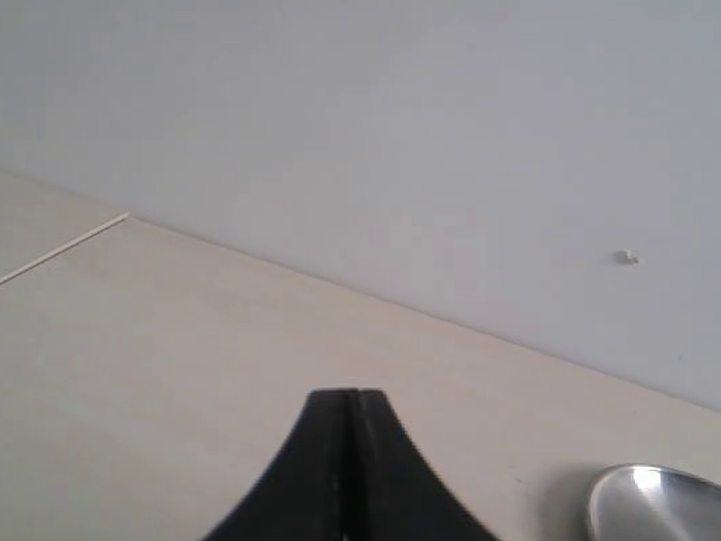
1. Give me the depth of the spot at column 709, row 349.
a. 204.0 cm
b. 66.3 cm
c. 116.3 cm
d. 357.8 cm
b.
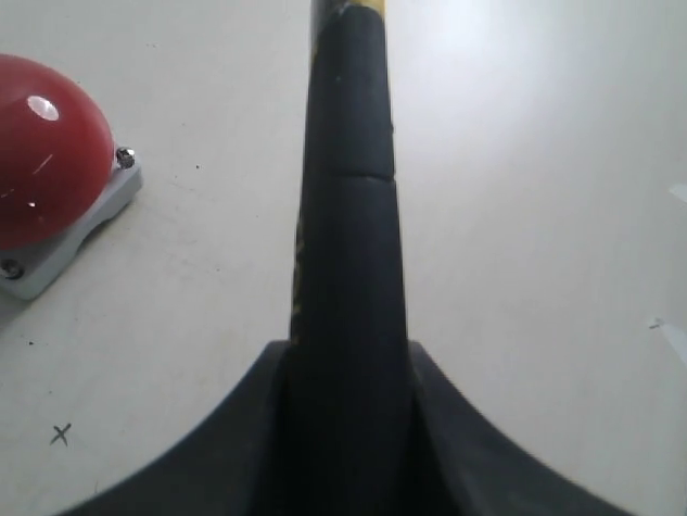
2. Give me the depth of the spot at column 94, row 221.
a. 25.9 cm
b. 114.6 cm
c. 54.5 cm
a.
